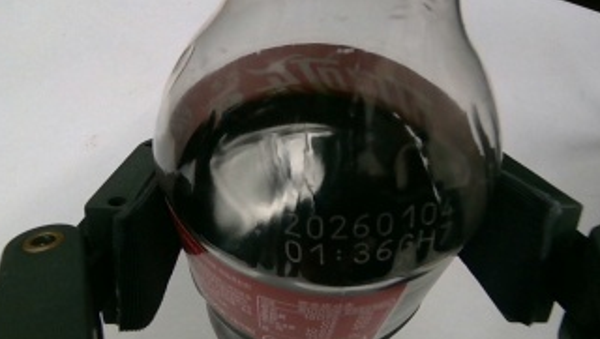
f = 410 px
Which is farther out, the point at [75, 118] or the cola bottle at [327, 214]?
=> point at [75, 118]
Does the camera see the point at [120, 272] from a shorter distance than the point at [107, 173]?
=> yep
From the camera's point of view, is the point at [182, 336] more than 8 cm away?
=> yep
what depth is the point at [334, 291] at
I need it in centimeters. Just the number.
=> 6.7
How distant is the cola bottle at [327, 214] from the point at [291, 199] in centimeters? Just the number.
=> 0.6
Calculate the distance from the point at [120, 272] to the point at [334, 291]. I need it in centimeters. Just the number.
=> 3.9
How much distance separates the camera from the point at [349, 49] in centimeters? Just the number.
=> 6.1
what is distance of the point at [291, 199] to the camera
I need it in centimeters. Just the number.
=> 6.4
